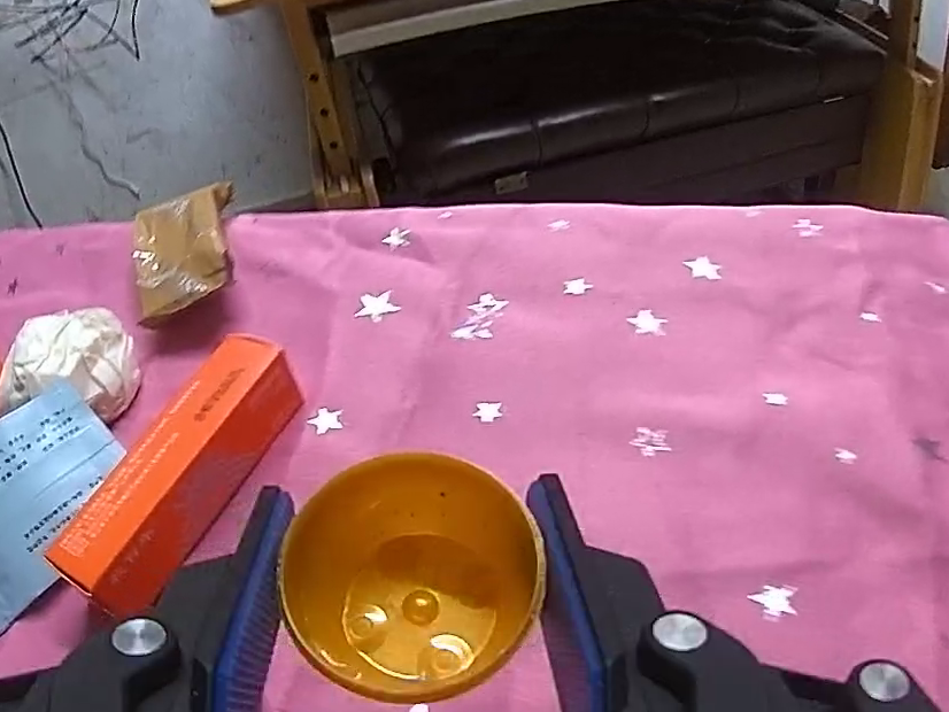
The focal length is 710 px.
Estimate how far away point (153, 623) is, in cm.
7.7
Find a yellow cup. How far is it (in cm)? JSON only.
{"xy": [411, 563], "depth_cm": 11.4}
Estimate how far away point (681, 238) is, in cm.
23.9
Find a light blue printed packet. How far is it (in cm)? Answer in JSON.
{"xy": [41, 459], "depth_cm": 19.3}
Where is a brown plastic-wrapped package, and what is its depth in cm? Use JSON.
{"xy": [182, 253], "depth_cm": 26.1}
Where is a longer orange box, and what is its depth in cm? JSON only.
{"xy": [175, 480], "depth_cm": 17.6}
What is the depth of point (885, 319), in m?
0.191
